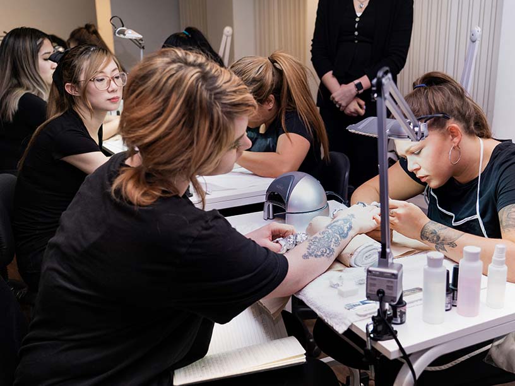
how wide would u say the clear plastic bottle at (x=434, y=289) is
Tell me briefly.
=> The breadth of the clear plastic bottle at (x=434, y=289) is about 0.04 metres.
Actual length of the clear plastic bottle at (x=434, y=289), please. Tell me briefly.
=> The actual length of the clear plastic bottle at (x=434, y=289) is close to 0.15 metres.
